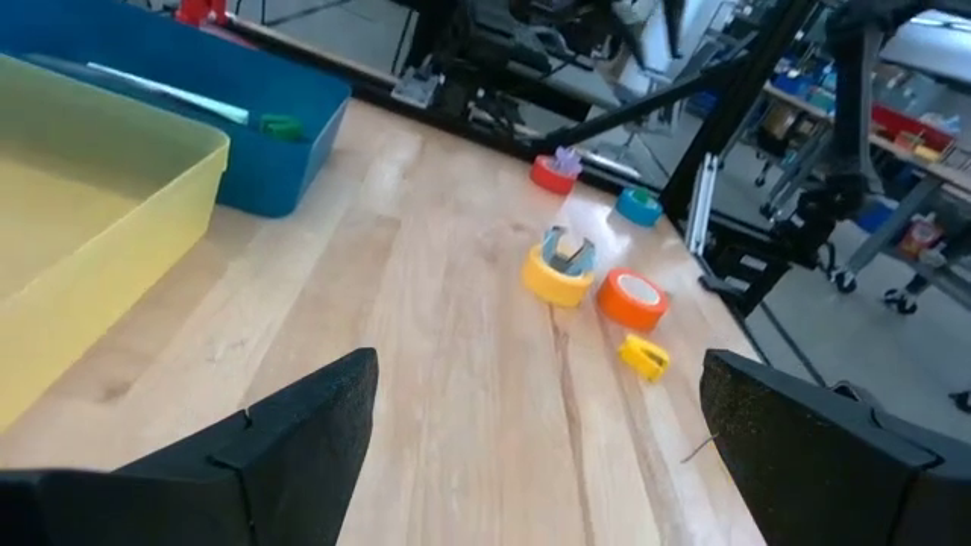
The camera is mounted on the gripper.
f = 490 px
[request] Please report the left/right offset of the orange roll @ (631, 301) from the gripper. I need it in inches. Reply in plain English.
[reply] The sideways correction needed to align the end effector with the orange roll @ (631, 301) is 4.5 in to the right.
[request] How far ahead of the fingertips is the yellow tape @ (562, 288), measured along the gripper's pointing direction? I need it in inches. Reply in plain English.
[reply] The forward distance from the fingertips along the approach axis to the yellow tape @ (562, 288) is 11.6 in.
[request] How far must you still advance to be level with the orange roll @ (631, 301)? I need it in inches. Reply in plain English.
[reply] Moving straight along its axis, the tool tip reaches the level of the orange roll @ (631, 301) after 12.0 in.
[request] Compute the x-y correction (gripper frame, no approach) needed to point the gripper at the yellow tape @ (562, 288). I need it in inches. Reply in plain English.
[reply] The sideways and vertical offset from the gripper's axis to the yellow tape @ (562, 288) is 2.0 in to the right and 3.8 in down.
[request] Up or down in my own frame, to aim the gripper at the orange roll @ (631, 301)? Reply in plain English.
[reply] To aim directly at the orange roll @ (631, 301), the end effector must shift, in its own frame, down.
